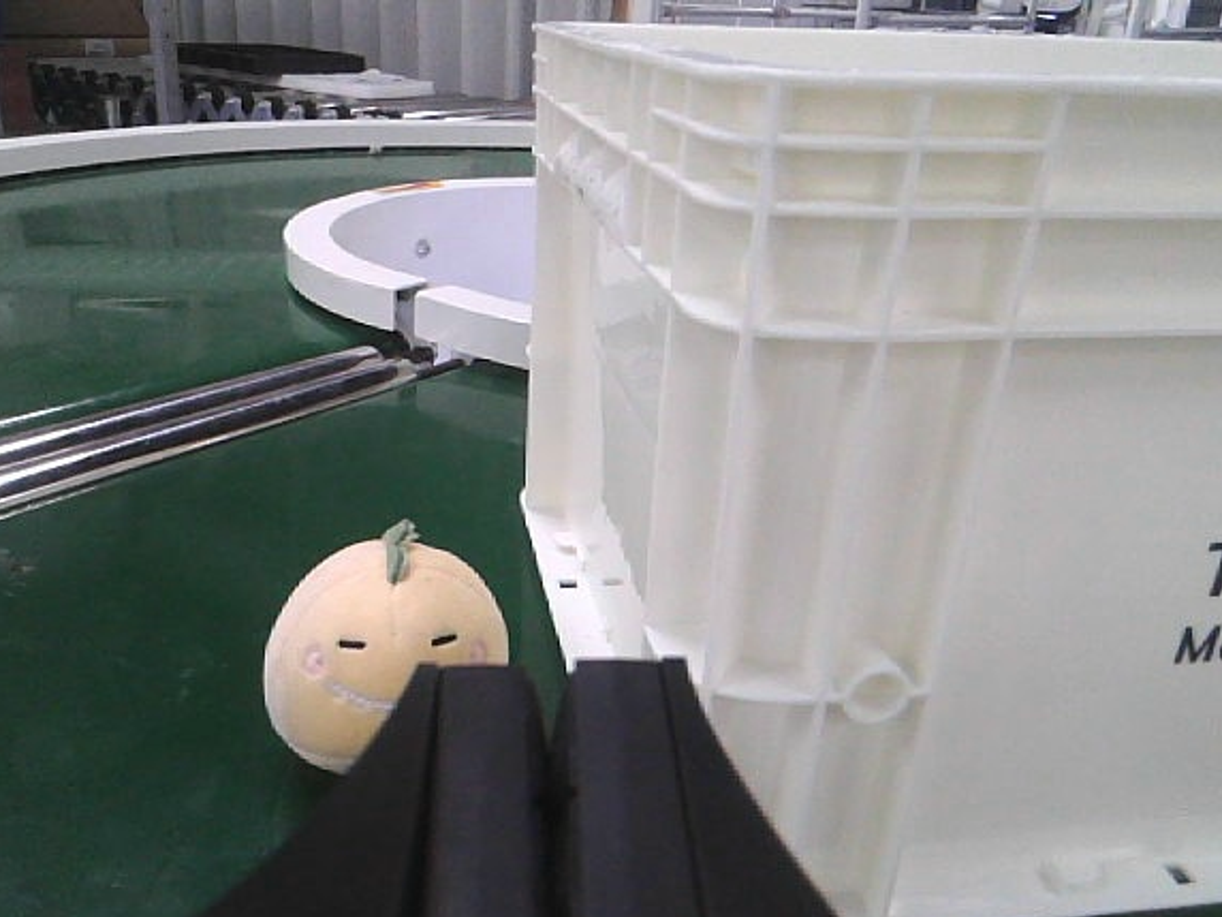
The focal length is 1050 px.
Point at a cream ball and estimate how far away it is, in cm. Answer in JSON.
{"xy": [385, 653], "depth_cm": 32.3}
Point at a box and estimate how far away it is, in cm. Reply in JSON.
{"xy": [915, 428], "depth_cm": 23.5}
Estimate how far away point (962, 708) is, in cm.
27.4
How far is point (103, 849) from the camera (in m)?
0.316
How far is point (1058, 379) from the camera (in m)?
0.233
